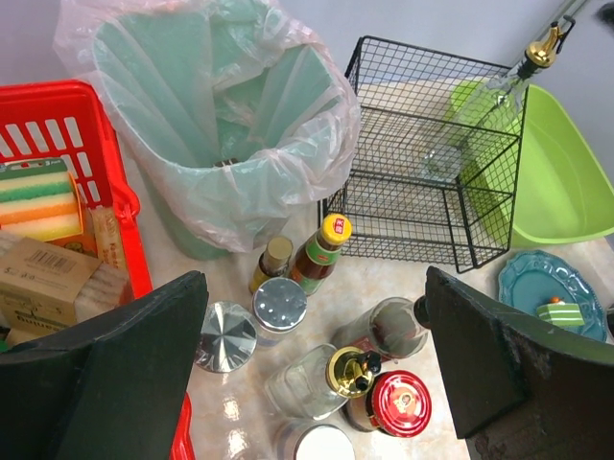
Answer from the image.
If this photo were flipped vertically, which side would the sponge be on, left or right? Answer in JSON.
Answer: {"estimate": "left"}
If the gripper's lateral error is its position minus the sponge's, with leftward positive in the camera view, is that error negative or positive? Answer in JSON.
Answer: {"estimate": "negative"}
